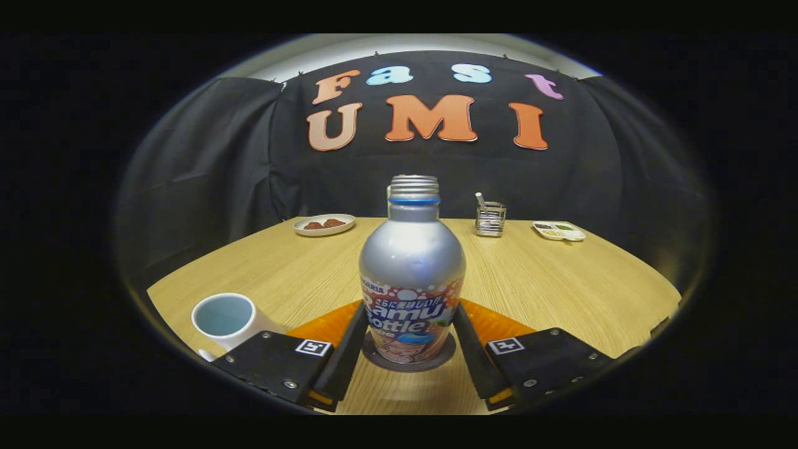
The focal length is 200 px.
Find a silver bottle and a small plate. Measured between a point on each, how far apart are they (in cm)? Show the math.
Silver bottle: pixel (411, 254), depth ~ 10.2 cm
Small plate: pixel (314, 232), depth ~ 58.9 cm
Offset in the image plane ~ 28.8 cm
Depth offset = 58.9 - 10.2 = 48.7 cm
Total distance = sqrt(offset in the image plane**2 + depth offset**2) = sqrt(28.8**2 + 48.7**2) = 56.6 cm
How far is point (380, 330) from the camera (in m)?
0.122
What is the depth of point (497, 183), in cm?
72.0
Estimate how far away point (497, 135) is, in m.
0.658
